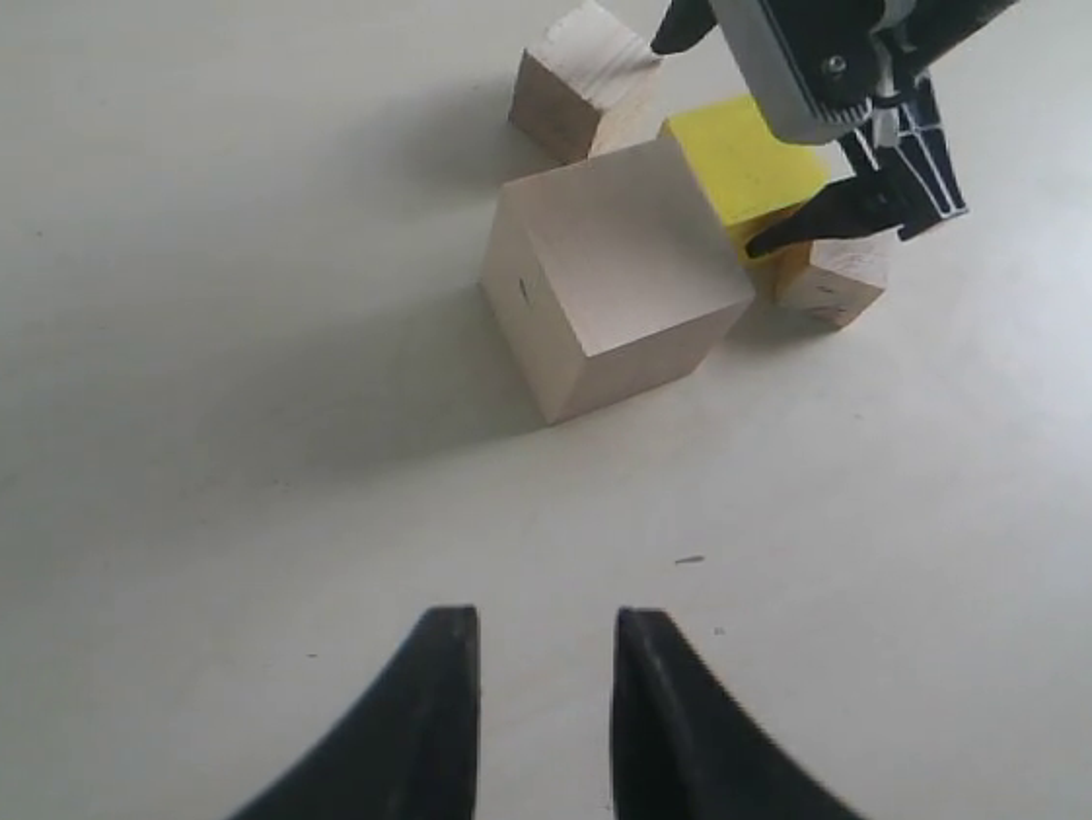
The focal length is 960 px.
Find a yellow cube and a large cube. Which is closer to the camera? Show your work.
Yellow cube: pixel (756, 176), depth ≈ 42.5 cm
Large cube: pixel (614, 277), depth ≈ 37.3 cm
Depths: 37.3 < 42.5
Closer: large cube
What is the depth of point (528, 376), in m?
0.435
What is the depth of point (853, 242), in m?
0.448
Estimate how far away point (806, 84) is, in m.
0.320
